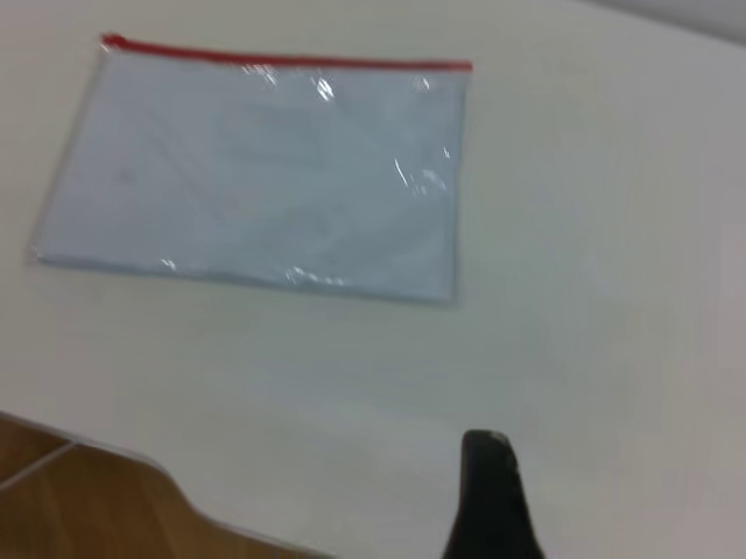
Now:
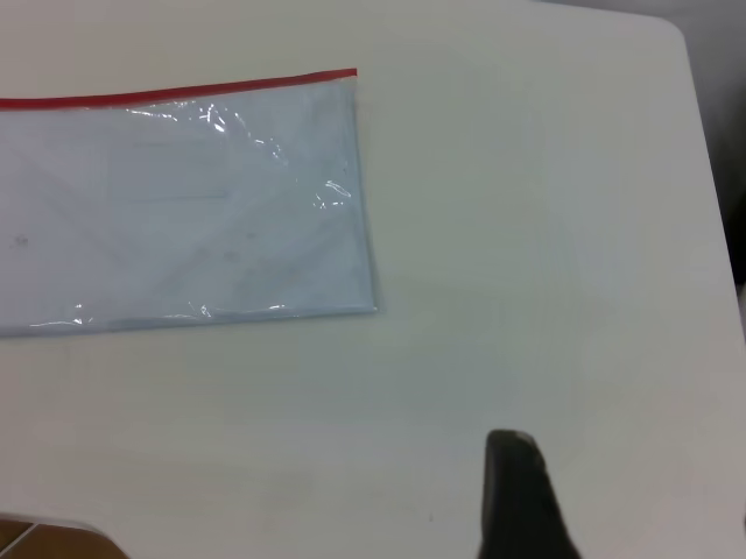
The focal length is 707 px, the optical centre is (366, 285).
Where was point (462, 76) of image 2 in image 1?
[575, 87]
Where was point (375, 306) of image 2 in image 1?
[453, 300]
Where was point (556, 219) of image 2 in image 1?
[649, 245]
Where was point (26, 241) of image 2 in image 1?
[133, 180]
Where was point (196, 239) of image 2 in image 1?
[291, 205]
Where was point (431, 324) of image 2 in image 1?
[506, 327]
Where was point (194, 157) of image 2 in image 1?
[300, 126]
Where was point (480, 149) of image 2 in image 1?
[583, 163]
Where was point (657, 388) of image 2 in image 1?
[724, 432]
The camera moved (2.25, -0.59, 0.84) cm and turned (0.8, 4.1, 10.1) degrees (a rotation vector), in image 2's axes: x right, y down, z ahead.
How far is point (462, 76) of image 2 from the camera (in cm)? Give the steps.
In image 1: (575, 87)
Lens distortion: small
Without the rotation = (575, 87) rotated by (-0.8, -4.1, -10.1) degrees = (485, 72)
Shift in x = 485 - 462 = 23 px
Pixels from centre = 485 - 366 = 119 px
Depth = (focal length * move right - pixels from centre * move ahead) / shift = (707 * 2.25 - 119 * 0.84) / 23 = (1590.75 - 99.96) / 23 = 1490.79 / 23 = 64.8 cm
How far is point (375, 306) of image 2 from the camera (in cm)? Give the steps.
In image 1: (453, 300)
Lens distortion: small
Without the rotation = (453, 300) rotated by (-0.8, -4.1, -10.1) degrees = (404, 299)
Shift in x = 404 - 375 = 29 px
Pixels from centre = 404 - 366 = 38 px
Depth = (focal length * move right - pixels from centre * move ahead) / shift = (707 * 2.25 - 38 * 0.84) / 29 = (1590.75 - 31.92) / 29 = 1558.83 / 29 = 53.8 cm
